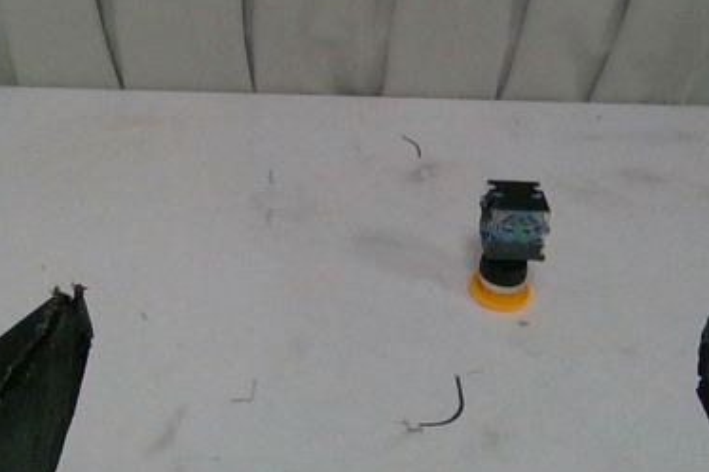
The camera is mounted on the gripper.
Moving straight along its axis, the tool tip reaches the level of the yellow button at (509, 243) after 276 mm.
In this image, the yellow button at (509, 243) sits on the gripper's right.
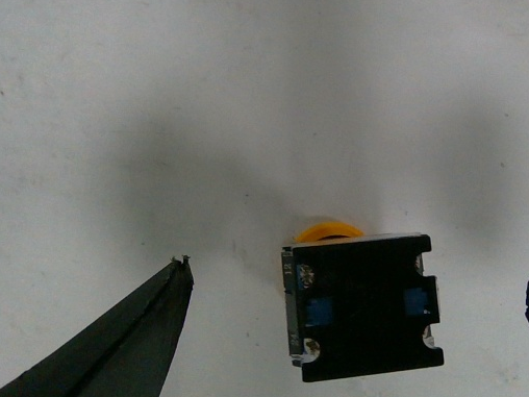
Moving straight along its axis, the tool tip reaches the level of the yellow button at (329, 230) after 52 mm.
